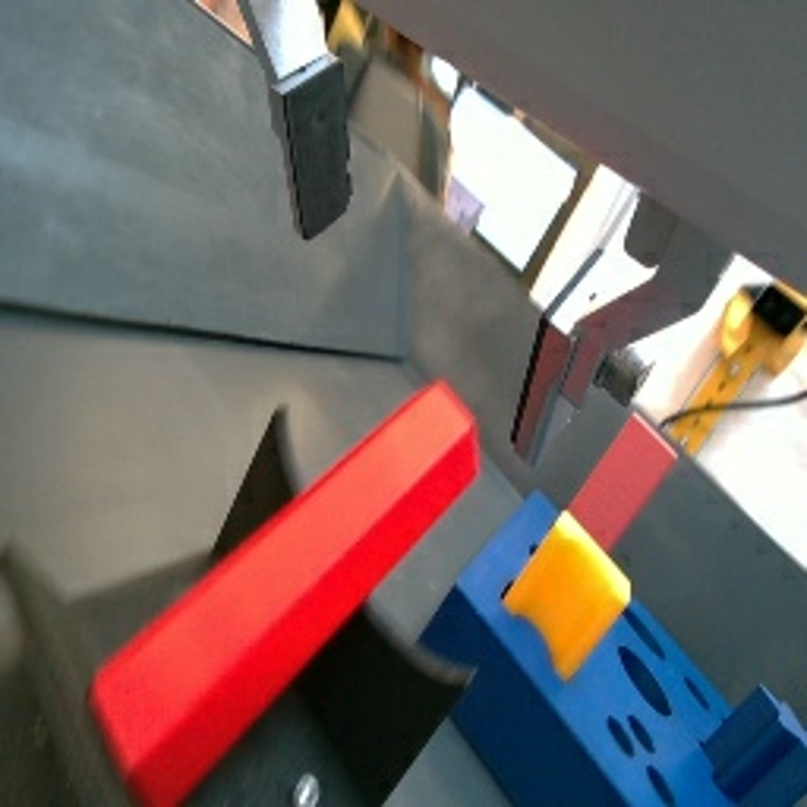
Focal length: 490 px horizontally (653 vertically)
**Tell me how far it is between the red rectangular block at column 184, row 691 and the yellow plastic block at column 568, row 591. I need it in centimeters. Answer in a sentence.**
The 3D distance between the red rectangular block at column 184, row 691 and the yellow plastic block at column 568, row 591 comes to 21.5 centimeters.

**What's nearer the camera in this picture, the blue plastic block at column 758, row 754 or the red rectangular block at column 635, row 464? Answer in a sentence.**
The nearer to the camera, of the blue plastic block at column 758, row 754 and the red rectangular block at column 635, row 464, is the blue plastic block.

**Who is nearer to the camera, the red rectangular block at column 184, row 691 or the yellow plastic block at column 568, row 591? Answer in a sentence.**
Between the red rectangular block at column 184, row 691 and the yellow plastic block at column 568, row 591, the one that comes first in depth is the red rectangular block.

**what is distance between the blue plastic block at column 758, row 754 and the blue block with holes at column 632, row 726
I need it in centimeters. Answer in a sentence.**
The vector from the blue plastic block at column 758, row 754 to the blue block with holes at column 632, row 726 has a length of 7.5 centimeters.

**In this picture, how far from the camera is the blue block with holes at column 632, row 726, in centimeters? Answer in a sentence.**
The distance from the camera to the blue block with holes at column 632, row 726 comes out to 29.8 centimeters.

